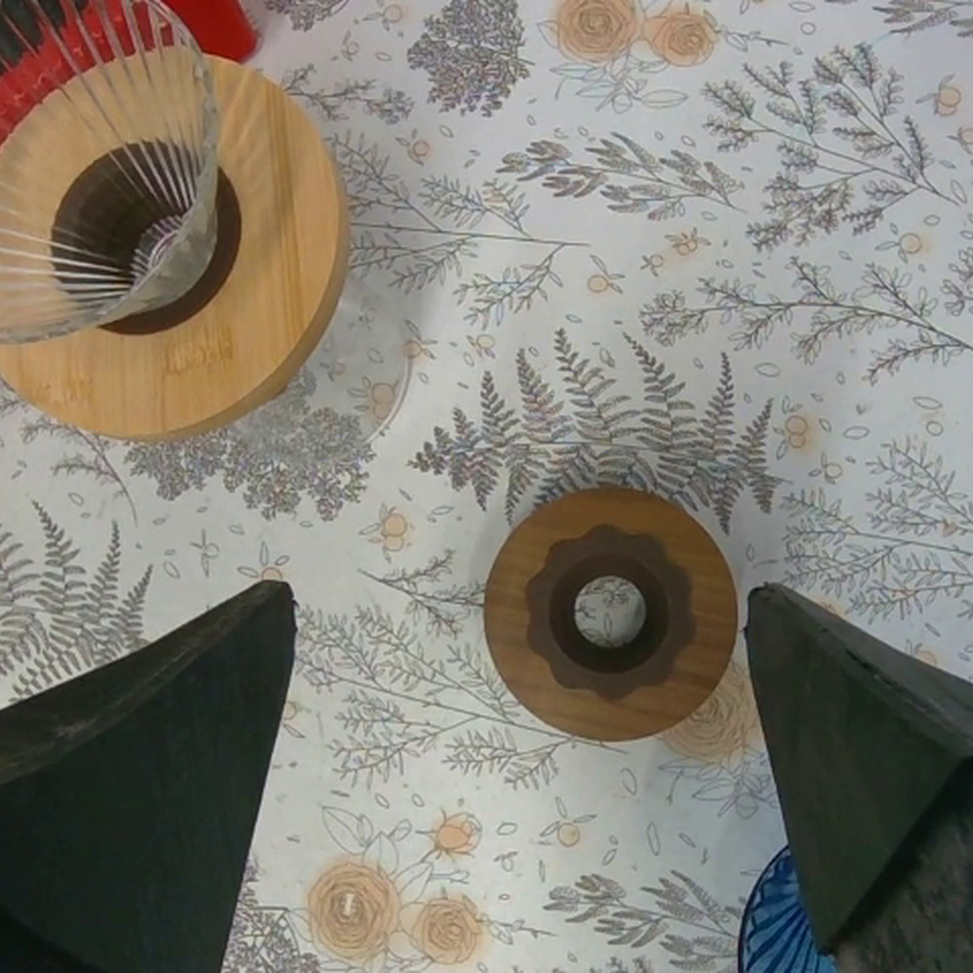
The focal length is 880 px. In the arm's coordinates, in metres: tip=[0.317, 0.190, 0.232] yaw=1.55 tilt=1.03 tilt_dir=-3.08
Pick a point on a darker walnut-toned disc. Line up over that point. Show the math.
Darker walnut-toned disc: at (613, 694)
Spot straight below the gripper: (595, 618)
Gap right in the image ≈ 0.008 m
Gap up in the image ≈ -0.030 m
Image right, in the arm's axes = (cos(yaw), sin(yaw)) = (cos(1.55), sin(1.55)) = (0.021, 1.000)
Image up, in the arm's axes = (-sin(yaw), cos(yaw)) = (-1.000, 0.021)
Move = gap right · image right + gap up · image up = 0.008 · (0.021, 1.000) + (-0.030) · (-1.000, 0.021) = (0.030, 0.007) m
Target = tip + move = (0.317, 0.190) + (0.030, 0.007) = (0.347, 0.197) m
Length of the move = √(0.030² + 0.007²) = 0.031 m
Lined up already (within 0.02 m)? 0.031 ≥ 0.02, so no
